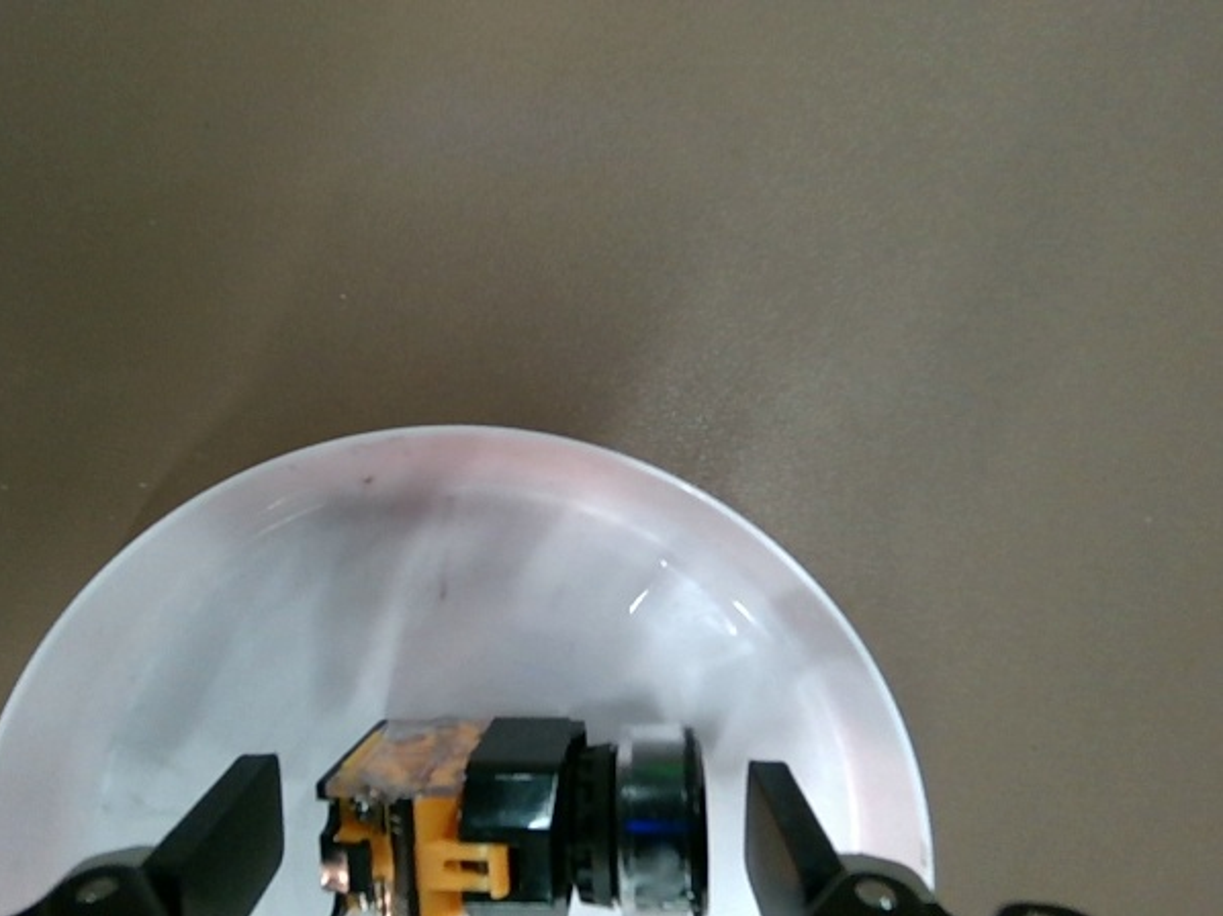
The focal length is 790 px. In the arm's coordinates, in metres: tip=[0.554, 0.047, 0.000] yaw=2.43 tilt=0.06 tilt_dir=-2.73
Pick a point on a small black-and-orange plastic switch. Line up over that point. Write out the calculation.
Small black-and-orange plastic switch: pixel (510, 831)
Spot straight below the gripper: (521, 782)
Gap right in the image ≈ -0.001 m
Gap up in the image ≈ 0.007 m (measured in the arm's xy plane; from this camera angle, the point appears below the landing spot)
Image right, in the arm's axes = (cos(yaw), sin(yaw)) = (cos(2.43), sin(2.43)) = (-0.757, 0.653)
Image up, in the arm's axes = (-sin(yaw), cos(yaw)) = (-0.653, -0.757)
Move = gap right × image right + gap up × image up = -0.001 × (-0.757, 0.653) + 0.007 × (-0.653, -0.757) = (-0.004, -0.006) m
Target = tip + move = (0.554, 0.047) + (-0.004, -0.006) = (0.550, 0.041) m
Length of the move = √((-0.004)² + (-0.006)²) = 0.007 m
Lined up before the move (within 0.02 m)? 0.007 < 0.02, so yes
